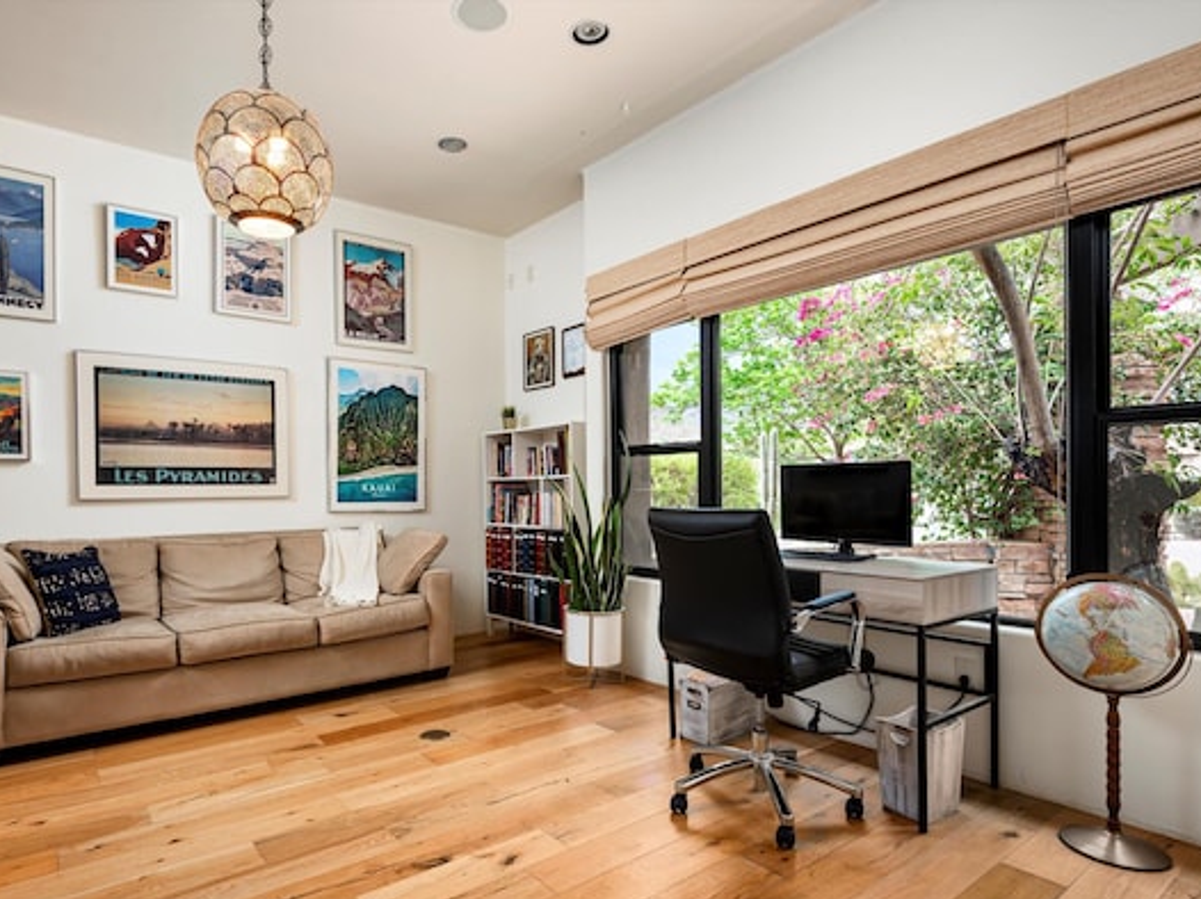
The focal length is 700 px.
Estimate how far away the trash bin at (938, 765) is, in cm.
241.7
